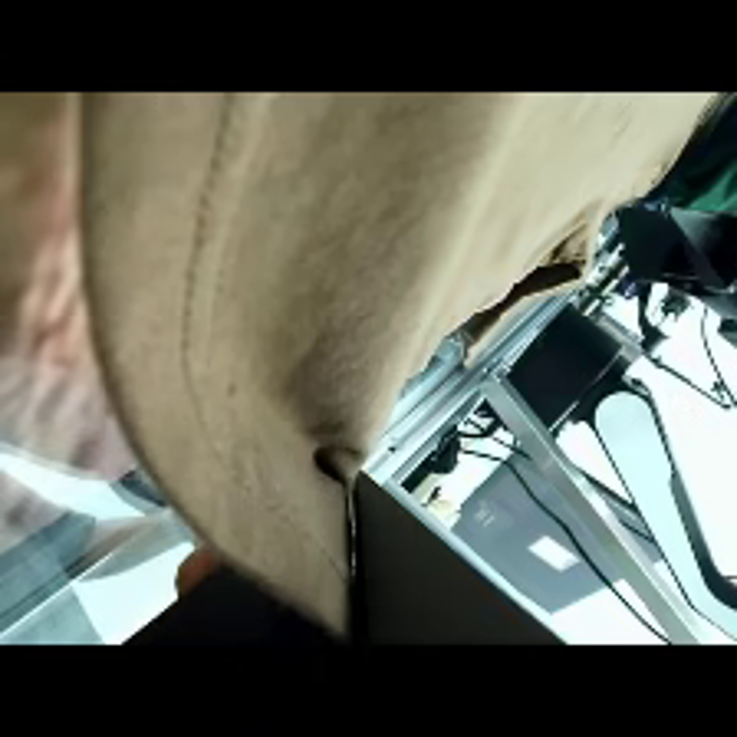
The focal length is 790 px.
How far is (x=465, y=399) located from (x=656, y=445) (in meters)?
0.219

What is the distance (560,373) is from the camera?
748mm

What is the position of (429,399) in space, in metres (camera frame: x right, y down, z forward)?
(0.061, 0.013, 0.563)

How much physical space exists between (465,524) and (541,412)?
115.3 cm

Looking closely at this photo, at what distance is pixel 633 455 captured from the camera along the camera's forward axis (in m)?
0.728

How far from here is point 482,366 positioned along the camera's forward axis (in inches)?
24.57

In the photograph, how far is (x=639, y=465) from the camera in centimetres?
72.5

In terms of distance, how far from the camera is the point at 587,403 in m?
0.750

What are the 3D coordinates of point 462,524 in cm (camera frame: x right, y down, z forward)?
(28.4, 34.3, 188.7)

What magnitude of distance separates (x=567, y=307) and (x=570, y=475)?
237 millimetres

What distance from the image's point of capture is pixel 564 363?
2.447ft

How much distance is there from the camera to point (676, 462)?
717 millimetres

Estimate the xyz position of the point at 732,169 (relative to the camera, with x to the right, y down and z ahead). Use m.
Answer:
(0.385, -0.210, 0.782)

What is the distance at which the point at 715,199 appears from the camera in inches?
31.36

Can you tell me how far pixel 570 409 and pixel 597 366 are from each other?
0.049m

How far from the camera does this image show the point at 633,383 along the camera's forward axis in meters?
0.741
